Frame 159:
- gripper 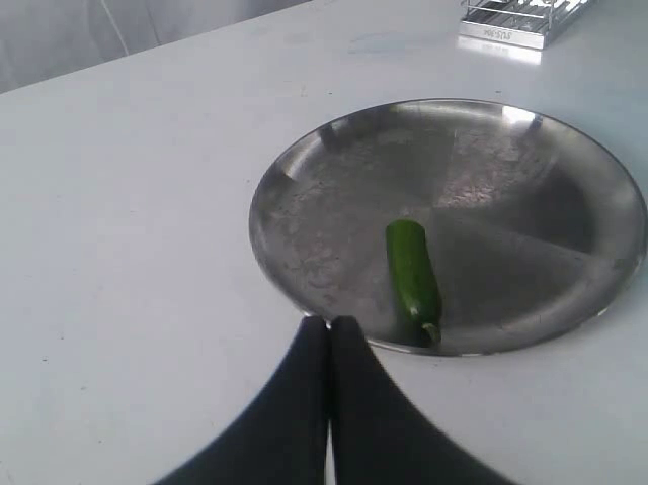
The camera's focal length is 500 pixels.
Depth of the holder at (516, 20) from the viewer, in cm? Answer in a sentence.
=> Along the camera's viewing axis, the holder at (516, 20) is 56.8 centimetres out.
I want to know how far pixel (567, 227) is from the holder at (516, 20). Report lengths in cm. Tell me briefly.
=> Straight-line distance, pixel (567, 227) to the holder at (516, 20): 34.4 centimetres.
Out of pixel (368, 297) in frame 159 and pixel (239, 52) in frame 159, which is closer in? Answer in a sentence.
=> Between pixel (368, 297) in frame 159 and pixel (239, 52) in frame 159, the one that comes first in depth is pixel (368, 297) in frame 159.
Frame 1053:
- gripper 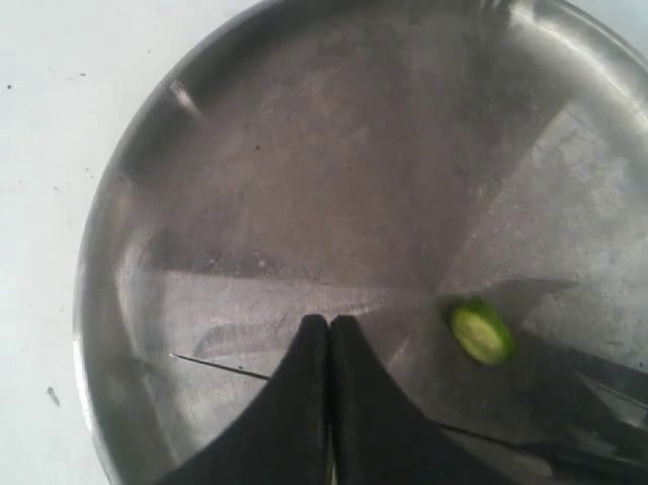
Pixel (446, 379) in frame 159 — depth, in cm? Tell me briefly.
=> The depth of pixel (446, 379) in frame 159 is 25.5 centimetres.
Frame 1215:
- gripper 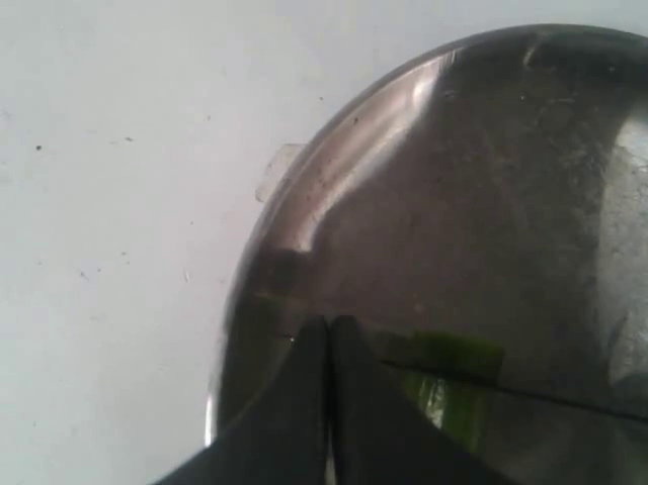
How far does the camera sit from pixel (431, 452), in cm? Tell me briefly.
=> The camera is separated from pixel (431, 452) by 6.6 centimetres.
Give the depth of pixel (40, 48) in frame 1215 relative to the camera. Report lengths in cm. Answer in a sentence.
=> Along the camera's viewing axis, pixel (40, 48) in frame 1215 is 16.9 centimetres out.
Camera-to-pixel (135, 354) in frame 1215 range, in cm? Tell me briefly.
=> Pixel (135, 354) in frame 1215 sits 15.2 centimetres from the camera.
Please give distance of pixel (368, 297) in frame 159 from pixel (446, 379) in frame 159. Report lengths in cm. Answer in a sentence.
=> The distance from pixel (368, 297) in frame 159 to pixel (446, 379) in frame 159 is 6.6 centimetres.
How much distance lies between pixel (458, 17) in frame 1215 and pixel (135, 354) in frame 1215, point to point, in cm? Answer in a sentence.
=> The Euclidean distance from pixel (458, 17) in frame 1215 to pixel (135, 354) in frame 1215 measures 17.2 centimetres.
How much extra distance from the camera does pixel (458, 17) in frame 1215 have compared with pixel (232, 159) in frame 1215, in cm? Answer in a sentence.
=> The distance from the camera to pixel (458, 17) in frame 1215 exceeds that to pixel (232, 159) in frame 1215 by 2.9 centimetres.
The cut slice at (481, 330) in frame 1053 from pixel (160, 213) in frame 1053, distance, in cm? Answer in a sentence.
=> The segment joining the cut slice at (481, 330) in frame 1053 and pixel (160, 213) in frame 1053 has a length of 12.9 centimetres.
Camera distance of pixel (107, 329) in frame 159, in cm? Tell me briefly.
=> Pixel (107, 329) in frame 159 is at a depth of 31.5 centimetres.
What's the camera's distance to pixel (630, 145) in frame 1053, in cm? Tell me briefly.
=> Pixel (630, 145) in frame 1053 sits 21.0 centimetres from the camera.
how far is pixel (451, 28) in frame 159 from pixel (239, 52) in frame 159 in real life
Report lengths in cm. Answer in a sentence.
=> Pixel (451, 28) in frame 159 lies at a distance from pixel (239, 52) in frame 159 of about 26.7 centimetres.
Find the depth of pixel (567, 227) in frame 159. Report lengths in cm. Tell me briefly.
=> The depth of pixel (567, 227) in frame 159 is 32.1 centimetres.
